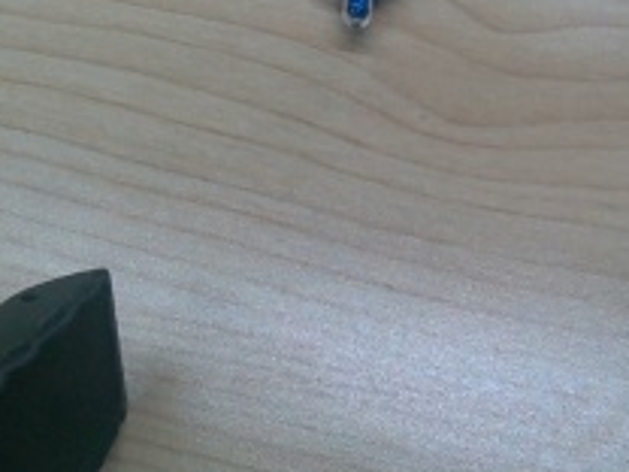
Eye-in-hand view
How far away does the point at [352, 276] sit from the point where this was shot?
[a] 0.052 metres [b] 0.108 metres [c] 0.025 metres
Answer: b
Determine whether the point at [312, 119] or the point at [503, 437] is closer to the camera.
[a] the point at [312, 119] [b] the point at [503, 437]
Answer: b
Need the farther of the point at [394, 28] and the point at [542, 416] from the camera.
[a] the point at [394, 28] [b] the point at [542, 416]
Answer: a
Verify: the point at [527, 413] has smaller depth from the camera than the point at [361, 125].
[a] Yes [b] No
Answer: a
what is distance between the point at [361, 125] and the point at [394, 28]
[a] 0.048 metres [b] 0.025 metres
Answer: b
Roughly how far is the point at [312, 119] from the point at [527, 413] in the actual scene?
[a] 0.120 metres [b] 0.064 metres
Answer: b
